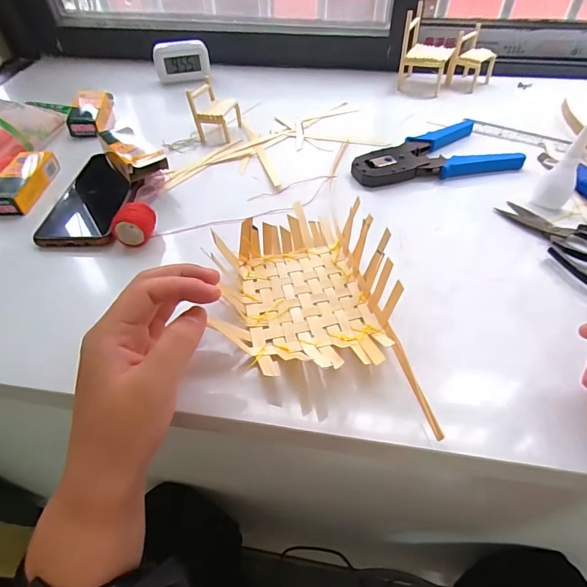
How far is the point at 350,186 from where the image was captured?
17.17 inches

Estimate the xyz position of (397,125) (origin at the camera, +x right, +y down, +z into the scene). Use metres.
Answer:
(0.139, -0.224, 0.521)

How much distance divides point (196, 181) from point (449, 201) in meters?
0.28

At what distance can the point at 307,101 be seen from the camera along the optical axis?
0.60 m

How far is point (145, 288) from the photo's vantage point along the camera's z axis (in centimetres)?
22.9

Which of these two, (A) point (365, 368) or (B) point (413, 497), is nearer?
(A) point (365, 368)

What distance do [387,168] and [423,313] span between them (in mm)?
191

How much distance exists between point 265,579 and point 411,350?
59.6 centimetres

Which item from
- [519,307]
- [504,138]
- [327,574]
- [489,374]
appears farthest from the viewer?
[327,574]

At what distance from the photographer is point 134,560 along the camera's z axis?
246 millimetres

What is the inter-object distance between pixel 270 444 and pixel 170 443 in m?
0.19

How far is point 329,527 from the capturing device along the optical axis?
2.380 ft

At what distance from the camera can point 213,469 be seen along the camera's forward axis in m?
0.69

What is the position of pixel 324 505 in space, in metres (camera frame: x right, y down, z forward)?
(0.058, 0.399, 0.734)

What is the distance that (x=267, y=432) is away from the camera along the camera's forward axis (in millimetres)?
748

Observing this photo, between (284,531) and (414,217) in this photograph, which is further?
(284,531)

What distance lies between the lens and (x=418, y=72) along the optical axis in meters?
0.65

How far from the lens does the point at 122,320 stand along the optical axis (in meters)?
0.23

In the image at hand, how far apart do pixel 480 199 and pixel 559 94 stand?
0.30 m

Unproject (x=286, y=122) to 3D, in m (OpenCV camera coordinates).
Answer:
(-0.010, -0.236, 0.542)

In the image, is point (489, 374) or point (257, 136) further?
point (257, 136)

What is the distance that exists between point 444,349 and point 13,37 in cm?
88.6

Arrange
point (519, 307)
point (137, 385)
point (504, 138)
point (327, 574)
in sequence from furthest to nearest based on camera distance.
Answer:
1. point (327, 574)
2. point (504, 138)
3. point (519, 307)
4. point (137, 385)
